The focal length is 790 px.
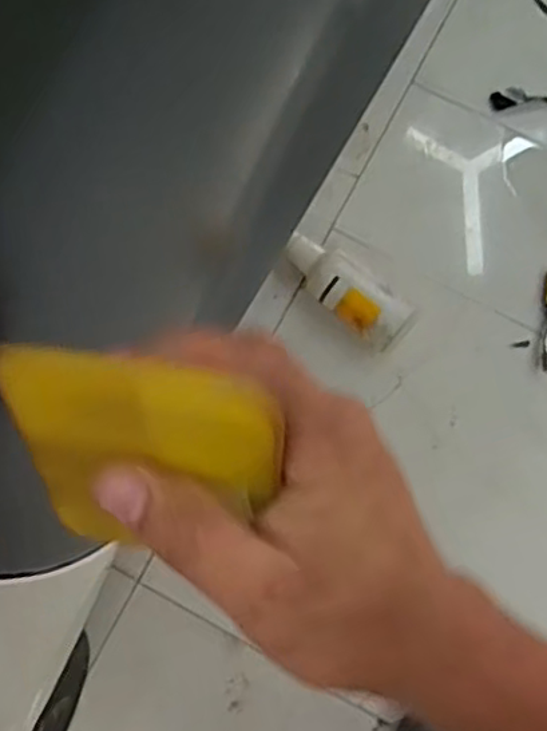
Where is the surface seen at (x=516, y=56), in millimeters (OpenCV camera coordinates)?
(390, -496, 1283)

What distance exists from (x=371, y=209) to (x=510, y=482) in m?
0.456

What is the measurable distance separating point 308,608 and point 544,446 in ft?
3.335

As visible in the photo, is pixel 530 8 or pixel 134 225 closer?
pixel 134 225

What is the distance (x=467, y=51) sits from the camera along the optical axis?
1.289 meters

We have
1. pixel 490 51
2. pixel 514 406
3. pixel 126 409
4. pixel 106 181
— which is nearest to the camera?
pixel 126 409

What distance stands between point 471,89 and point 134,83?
2.809 ft

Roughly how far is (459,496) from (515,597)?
16.2 cm

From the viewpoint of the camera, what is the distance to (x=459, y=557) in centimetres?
117.6

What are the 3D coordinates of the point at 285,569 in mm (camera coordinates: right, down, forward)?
(3, 53, 207)

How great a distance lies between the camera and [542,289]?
3.962 ft

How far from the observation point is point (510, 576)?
1157mm

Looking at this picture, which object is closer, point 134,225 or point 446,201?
point 134,225

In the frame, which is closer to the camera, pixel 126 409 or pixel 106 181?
pixel 126 409

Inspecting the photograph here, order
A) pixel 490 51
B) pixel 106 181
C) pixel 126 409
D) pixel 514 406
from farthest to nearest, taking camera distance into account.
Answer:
1. pixel 490 51
2. pixel 514 406
3. pixel 106 181
4. pixel 126 409

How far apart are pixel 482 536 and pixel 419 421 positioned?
0.189 meters

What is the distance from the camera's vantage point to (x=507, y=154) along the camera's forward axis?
125.1 cm

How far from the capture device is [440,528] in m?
1.196

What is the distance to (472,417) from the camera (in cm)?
116.5

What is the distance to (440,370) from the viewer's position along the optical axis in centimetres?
117.1

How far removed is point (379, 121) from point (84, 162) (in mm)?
788

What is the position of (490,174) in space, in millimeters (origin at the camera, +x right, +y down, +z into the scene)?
(336, -297, 1244)

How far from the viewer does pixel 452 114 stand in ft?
4.183
